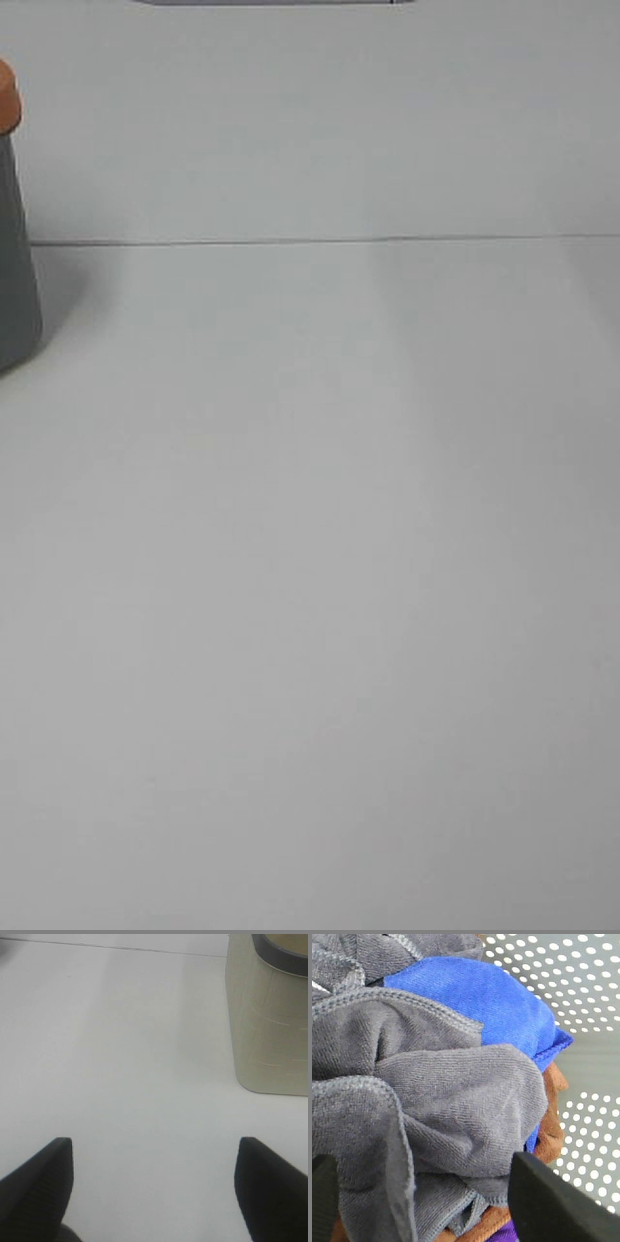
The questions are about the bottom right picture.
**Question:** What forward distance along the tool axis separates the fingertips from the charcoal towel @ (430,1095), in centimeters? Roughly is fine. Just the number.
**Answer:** 8

